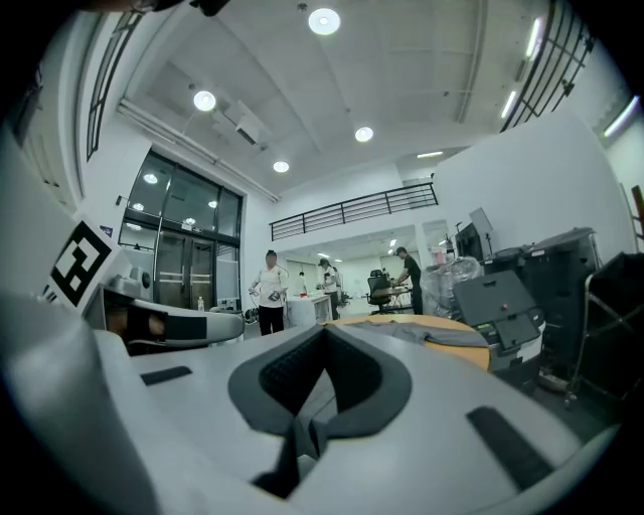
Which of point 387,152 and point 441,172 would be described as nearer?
point 441,172

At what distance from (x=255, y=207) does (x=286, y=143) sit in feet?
8.71

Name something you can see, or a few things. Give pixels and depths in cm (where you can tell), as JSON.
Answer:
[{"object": "garment", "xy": [420, 332], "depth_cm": 58.5}, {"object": "table", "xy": [470, 353]}]

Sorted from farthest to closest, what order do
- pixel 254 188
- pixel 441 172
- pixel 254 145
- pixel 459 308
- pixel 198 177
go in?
pixel 254 188
pixel 254 145
pixel 198 177
pixel 441 172
pixel 459 308

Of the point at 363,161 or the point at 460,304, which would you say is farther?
the point at 363,161

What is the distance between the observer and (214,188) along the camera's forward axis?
14.056 ft

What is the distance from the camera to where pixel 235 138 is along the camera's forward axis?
147.53 inches

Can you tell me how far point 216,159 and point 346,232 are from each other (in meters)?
4.63

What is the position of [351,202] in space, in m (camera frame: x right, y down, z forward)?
(0.929, -1.682, 5.013)

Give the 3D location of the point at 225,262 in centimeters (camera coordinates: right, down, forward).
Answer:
(-323.2, 33.6, 446.8)

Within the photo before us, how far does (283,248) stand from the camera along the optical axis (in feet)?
18.68

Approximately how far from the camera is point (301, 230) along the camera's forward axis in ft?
18.30

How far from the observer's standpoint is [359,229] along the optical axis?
463.8cm

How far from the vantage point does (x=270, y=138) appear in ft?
14.14

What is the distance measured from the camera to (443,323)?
0.68m

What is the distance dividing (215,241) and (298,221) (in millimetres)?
2965

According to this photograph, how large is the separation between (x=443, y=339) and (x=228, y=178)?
6.03m

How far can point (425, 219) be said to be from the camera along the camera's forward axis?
387.5 centimetres
